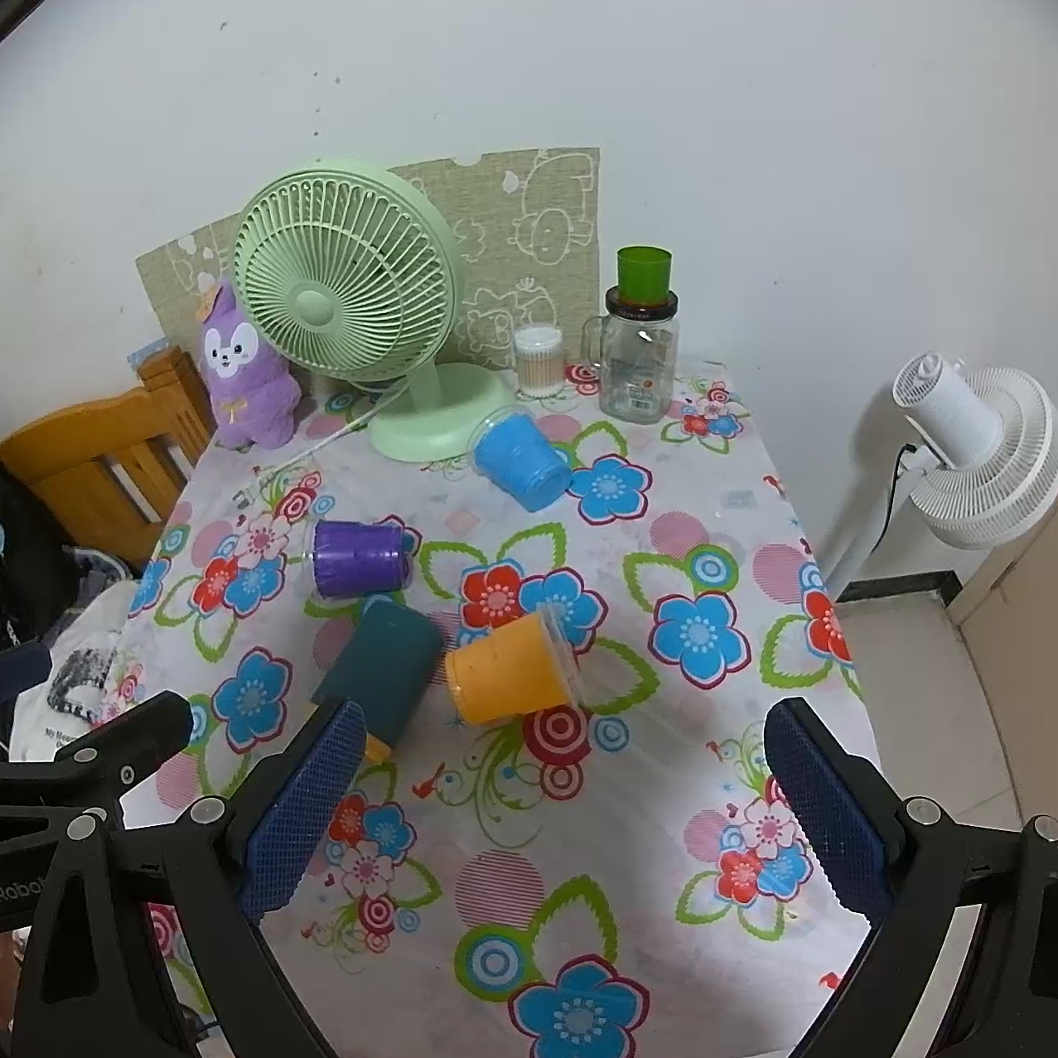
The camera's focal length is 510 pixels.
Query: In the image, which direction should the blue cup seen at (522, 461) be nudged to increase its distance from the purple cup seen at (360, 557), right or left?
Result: Right.
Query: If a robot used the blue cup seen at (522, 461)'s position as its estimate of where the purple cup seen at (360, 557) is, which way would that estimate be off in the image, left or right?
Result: Right.
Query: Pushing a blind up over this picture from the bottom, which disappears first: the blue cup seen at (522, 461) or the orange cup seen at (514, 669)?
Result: The orange cup.
